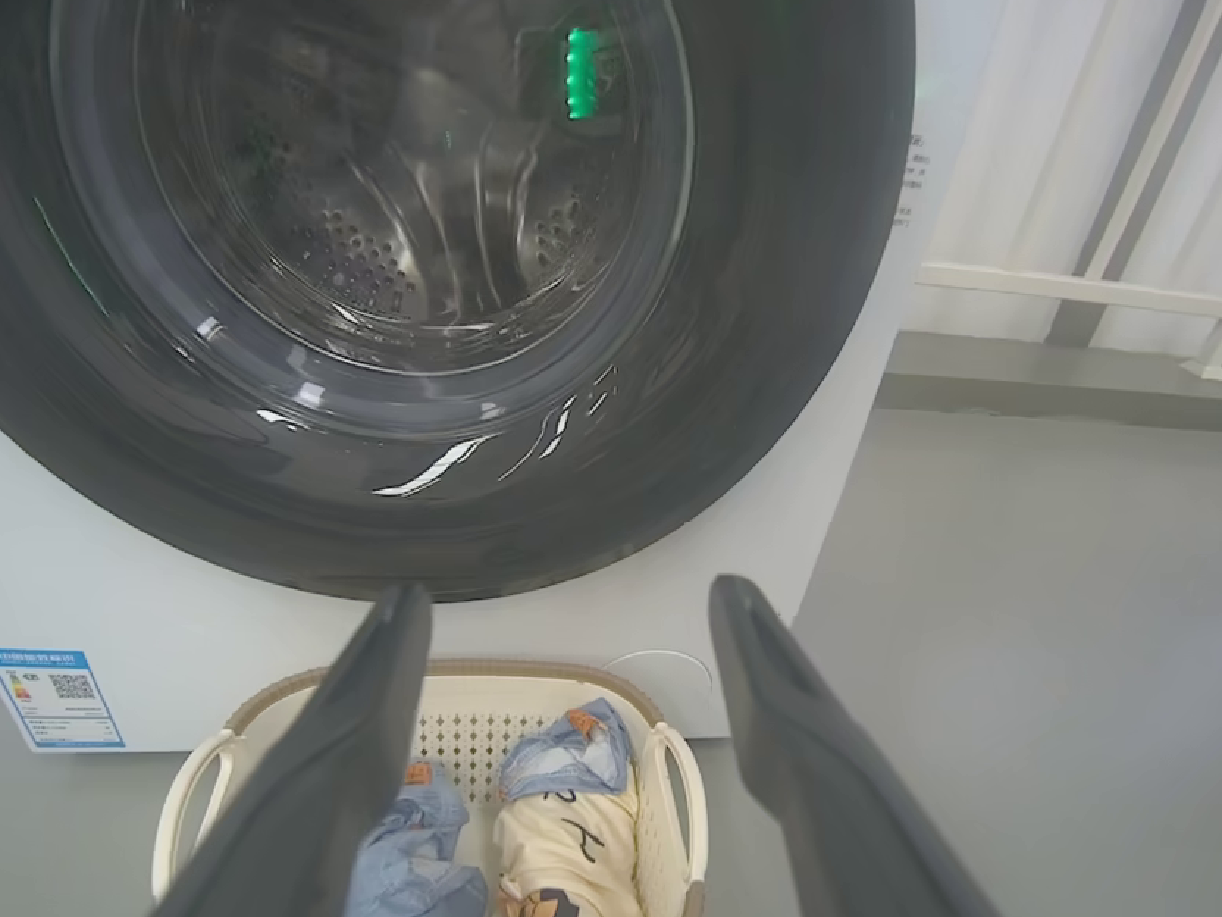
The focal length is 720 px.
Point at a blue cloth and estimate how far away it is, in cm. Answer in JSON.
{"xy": [554, 763], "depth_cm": 49.8}
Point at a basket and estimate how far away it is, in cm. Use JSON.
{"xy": [489, 701], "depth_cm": 52.5}
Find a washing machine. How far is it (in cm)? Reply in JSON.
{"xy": [404, 374], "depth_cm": 45.2}
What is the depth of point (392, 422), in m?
0.431
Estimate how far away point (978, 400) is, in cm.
134.2
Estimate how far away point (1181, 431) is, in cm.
132.5
